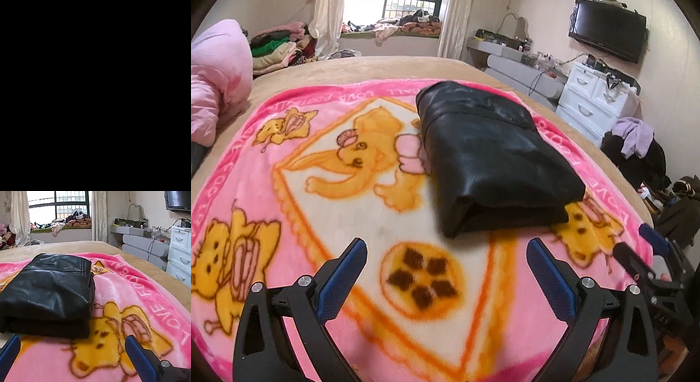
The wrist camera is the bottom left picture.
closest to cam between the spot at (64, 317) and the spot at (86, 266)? The spot at (64, 317)
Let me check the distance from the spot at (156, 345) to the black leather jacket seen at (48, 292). 23.1 cm
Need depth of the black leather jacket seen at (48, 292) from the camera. 23.3 cm
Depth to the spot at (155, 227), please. 186.1 cm
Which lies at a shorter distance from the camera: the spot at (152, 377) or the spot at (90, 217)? The spot at (152, 377)
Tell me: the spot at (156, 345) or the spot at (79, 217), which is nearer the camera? The spot at (156, 345)
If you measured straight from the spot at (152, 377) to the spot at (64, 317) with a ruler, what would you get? 17.3 cm
